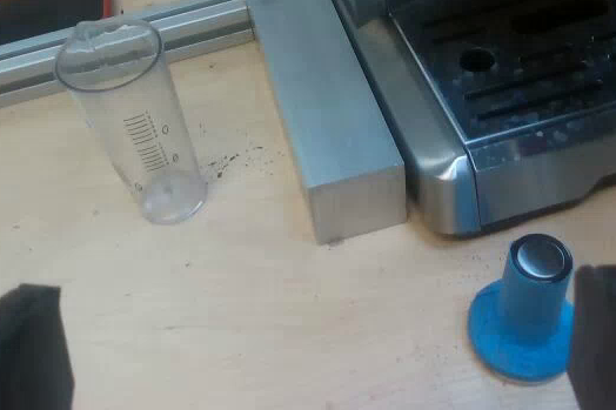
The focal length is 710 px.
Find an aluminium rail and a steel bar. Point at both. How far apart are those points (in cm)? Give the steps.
Aluminium rail: at (7, 67), depth ≈ 49.7 cm
Steel bar: at (308, 65), depth ≈ 41.2 cm
Gap in the image plane ≈ 20.7 cm
Depth gap = 49.7 − 41.2 = 8.5 cm
Total distance = √(gap in the image plane² + depth gap²) = √(20.7² + 8.5²) = 22.4 cm
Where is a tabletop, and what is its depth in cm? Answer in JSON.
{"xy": [13, 217], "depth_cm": 43.6}
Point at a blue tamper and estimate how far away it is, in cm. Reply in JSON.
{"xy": [524, 318], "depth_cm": 30.7}
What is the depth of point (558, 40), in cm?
38.8
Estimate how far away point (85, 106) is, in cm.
33.9
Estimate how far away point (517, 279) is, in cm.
29.1
